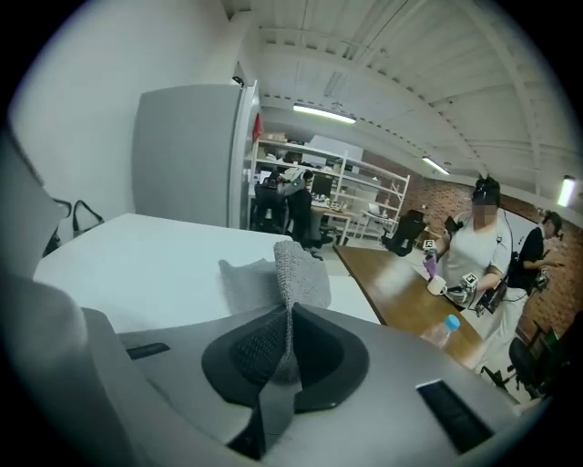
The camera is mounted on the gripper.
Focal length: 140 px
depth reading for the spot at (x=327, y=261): 2.3 meters.
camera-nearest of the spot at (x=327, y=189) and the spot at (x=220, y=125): The spot at (x=220, y=125).
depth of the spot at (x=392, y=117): 2.1 meters.
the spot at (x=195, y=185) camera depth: 0.5 meters.
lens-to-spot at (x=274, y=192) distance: 2.0 meters.
